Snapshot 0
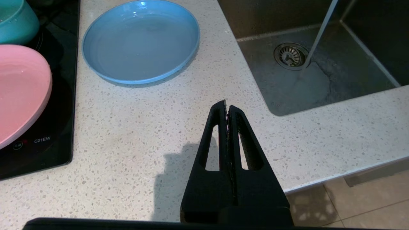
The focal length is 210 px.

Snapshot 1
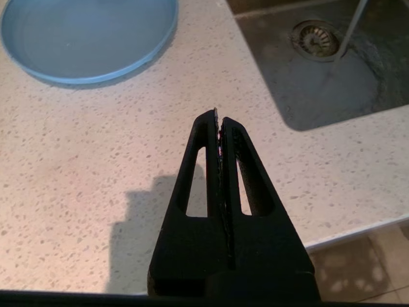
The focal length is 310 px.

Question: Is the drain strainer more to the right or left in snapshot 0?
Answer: Right.

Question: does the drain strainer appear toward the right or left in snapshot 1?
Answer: Right.

